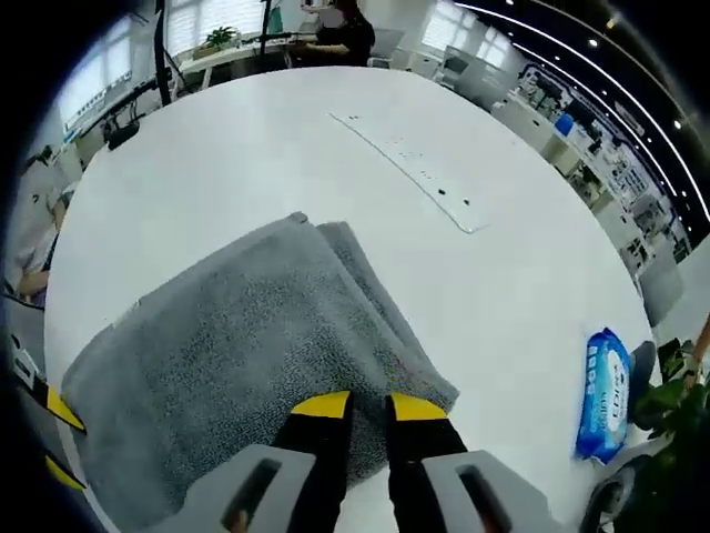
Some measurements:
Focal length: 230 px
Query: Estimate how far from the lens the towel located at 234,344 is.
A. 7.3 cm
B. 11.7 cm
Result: B
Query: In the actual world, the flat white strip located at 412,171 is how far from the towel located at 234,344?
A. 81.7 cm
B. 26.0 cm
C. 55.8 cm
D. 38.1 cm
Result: B
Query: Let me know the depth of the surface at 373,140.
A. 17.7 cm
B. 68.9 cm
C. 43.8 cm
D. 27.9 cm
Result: D
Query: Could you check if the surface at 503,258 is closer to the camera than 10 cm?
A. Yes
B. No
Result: B
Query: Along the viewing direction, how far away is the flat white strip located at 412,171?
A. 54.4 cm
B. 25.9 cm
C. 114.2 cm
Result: B
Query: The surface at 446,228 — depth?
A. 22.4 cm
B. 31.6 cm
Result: A
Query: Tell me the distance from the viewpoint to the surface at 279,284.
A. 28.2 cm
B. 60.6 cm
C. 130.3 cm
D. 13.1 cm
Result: D
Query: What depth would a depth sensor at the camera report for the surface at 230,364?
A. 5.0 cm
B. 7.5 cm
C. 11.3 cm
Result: C
